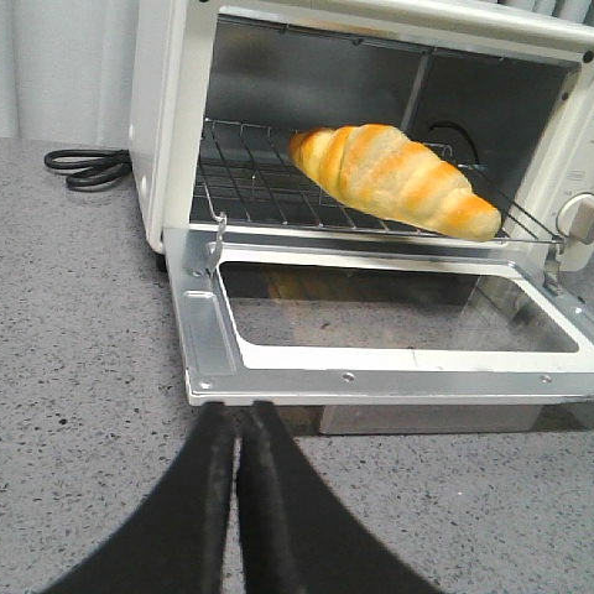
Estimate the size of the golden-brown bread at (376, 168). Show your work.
Real span ≈ 15.0 cm
Edges: (292, 137), (498, 214)
Span in pixels = √((498 - 292)² + (214 - 137)²) = 220 px
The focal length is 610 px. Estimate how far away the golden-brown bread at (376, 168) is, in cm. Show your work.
Depth = focal length × real span / span in pixels = 610 × 15.0 / 220 = 41.6 cm
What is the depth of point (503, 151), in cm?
49.7
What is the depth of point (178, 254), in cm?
38.4
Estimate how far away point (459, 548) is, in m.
0.27
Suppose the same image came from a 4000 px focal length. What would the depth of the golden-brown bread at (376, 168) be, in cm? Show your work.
Depth = focal length × real span / span in pixels = 4000 × 15.0 / 220 = 272.7 cm
